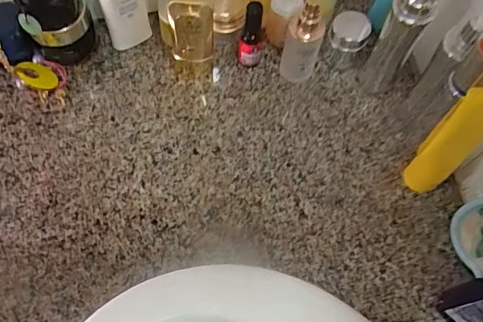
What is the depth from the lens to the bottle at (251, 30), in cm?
54.3
